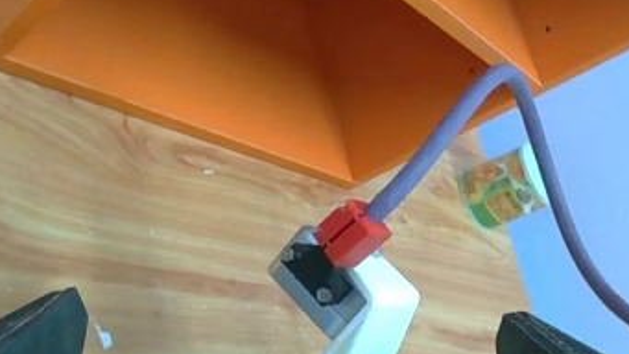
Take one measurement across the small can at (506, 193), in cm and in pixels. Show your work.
Real size: about 7.3 cm
Edge pixels: (491, 159), (517, 218)
Apparent size = sqrt((517 - 491)^2 + (218 - 159)^2) = 64 px
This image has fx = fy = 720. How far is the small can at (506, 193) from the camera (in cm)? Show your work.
Distance = focal length * real size / apparent size = 720 * 7.3 / 64 = 82.1 cm
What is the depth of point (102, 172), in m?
0.427
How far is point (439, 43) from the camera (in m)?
0.590
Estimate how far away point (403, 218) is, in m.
0.701
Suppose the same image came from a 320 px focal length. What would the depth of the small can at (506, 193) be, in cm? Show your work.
Distance = focal length * real size / apparent size = 320 * 7.3 / 64 = 36.5 cm
